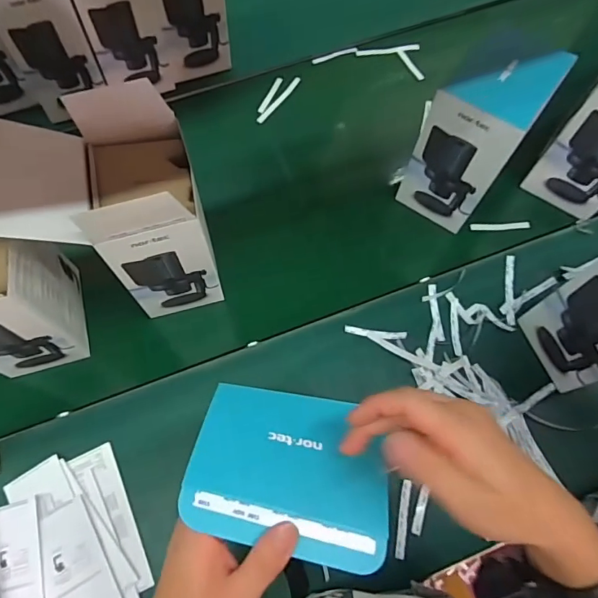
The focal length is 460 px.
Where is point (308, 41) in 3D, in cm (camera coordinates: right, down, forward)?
(1.5, -63.5, 112.1)

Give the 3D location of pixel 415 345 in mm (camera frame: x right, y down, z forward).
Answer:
(162, 64, 673)

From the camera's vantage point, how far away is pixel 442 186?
69.8cm

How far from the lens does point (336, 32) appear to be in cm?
109.7

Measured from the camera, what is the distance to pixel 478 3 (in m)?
0.986

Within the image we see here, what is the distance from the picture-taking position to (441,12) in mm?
997

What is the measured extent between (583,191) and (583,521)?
0.588 m

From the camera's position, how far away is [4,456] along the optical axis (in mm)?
596

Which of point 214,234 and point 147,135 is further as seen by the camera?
point 214,234

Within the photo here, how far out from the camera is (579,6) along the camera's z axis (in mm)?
1063

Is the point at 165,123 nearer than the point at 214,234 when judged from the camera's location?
Yes

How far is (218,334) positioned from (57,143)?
1.445ft

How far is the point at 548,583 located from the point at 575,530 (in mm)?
43

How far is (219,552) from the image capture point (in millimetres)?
304

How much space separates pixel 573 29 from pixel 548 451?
3.230 feet

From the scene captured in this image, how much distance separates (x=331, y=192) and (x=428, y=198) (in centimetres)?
16.0

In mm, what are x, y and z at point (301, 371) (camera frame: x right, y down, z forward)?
(-1, 107, 694)

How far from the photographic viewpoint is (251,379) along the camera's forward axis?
0.682m

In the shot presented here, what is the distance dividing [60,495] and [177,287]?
1.004 feet

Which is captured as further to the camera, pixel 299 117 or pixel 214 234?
pixel 299 117

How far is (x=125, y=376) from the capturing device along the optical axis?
2.886ft

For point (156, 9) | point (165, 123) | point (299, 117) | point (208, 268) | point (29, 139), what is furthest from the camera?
point (299, 117)

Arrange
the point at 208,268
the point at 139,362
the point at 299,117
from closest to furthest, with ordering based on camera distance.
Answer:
the point at 208,268 < the point at 139,362 < the point at 299,117
